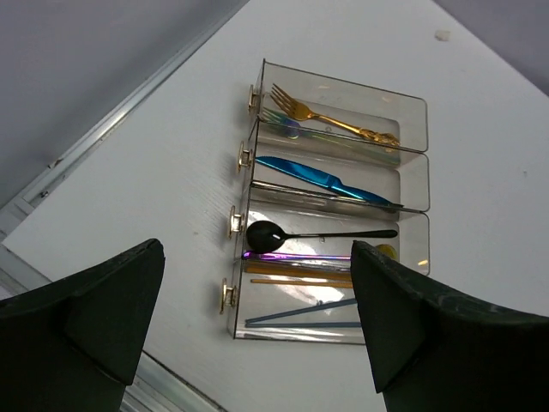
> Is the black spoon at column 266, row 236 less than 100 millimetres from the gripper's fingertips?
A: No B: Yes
A
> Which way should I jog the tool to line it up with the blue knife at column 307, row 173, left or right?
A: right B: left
A
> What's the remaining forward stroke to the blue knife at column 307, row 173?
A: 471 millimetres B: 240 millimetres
B
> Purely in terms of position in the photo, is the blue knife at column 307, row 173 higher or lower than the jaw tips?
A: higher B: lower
A
